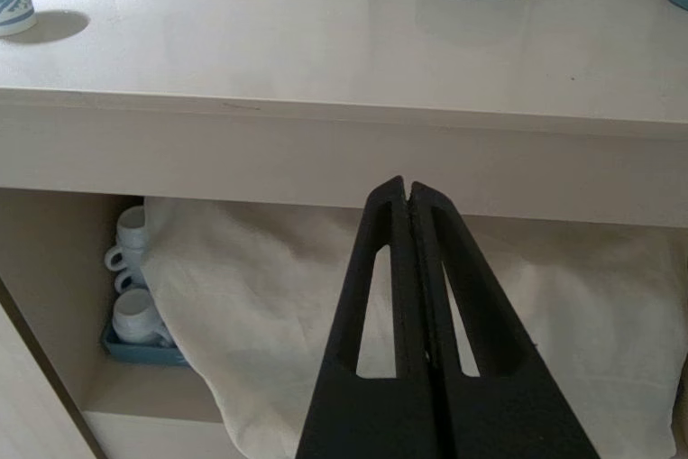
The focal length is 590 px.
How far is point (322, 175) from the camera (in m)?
0.474
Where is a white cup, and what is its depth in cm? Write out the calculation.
Position in the image: (137, 323)
Endpoints: (123, 293), (148, 344)
Apparent span = √((148 - 123)² + (344 - 293)²) = 57 px
Physical span ≈ 7.8 cm
Depth = focal length × physical span / apparent span = 590 × 7.8 / 57 = 80.7 cm
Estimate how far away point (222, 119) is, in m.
0.445
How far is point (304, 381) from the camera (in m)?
0.786
